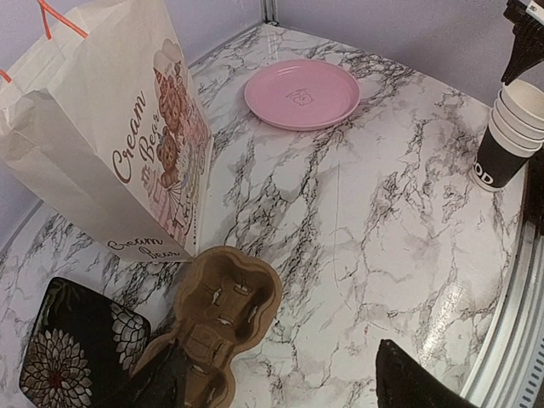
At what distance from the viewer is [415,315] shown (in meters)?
0.292

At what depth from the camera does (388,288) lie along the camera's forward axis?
0.312 meters

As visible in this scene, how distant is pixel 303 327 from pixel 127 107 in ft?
0.912

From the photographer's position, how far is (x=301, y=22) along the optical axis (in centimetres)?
68.2

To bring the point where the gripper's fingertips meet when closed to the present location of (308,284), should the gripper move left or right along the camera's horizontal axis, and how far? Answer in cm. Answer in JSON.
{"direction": "right", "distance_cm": 3.4}

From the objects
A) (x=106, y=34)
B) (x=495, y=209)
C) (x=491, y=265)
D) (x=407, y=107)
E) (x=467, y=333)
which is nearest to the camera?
(x=106, y=34)

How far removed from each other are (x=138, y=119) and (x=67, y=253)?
0.300 m

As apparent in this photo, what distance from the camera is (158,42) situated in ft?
0.792

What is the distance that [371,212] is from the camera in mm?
363

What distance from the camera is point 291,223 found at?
1.198 feet

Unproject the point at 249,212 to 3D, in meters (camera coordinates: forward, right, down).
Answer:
(0.377, -0.037, 0.004)

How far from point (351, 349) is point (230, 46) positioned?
0.668 metres

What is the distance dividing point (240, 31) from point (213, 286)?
660 mm

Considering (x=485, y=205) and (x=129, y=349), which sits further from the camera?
(x=485, y=205)

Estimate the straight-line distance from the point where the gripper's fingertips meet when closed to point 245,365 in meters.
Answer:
0.226

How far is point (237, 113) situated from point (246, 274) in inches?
11.67

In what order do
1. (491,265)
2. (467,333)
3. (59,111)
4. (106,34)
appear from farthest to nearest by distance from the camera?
(491,265) > (467,333) > (106,34) > (59,111)

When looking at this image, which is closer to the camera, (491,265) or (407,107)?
(491,265)

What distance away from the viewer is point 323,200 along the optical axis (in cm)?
37.9

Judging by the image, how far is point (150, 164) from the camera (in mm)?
242

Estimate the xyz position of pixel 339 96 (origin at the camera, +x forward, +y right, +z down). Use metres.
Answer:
(0.473, 0.110, -0.200)

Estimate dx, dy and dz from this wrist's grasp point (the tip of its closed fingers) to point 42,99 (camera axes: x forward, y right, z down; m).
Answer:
(0.026, -0.137, -0.117)

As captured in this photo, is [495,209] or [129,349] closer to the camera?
[129,349]

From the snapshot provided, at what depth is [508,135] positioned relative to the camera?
0.273m

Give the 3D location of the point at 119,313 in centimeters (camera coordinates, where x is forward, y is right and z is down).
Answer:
(29.9, -19.3, 12.6)

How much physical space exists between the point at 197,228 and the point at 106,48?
239 mm

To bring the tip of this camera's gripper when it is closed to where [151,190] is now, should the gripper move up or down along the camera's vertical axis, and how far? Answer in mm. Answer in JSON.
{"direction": "up", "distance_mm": 70}
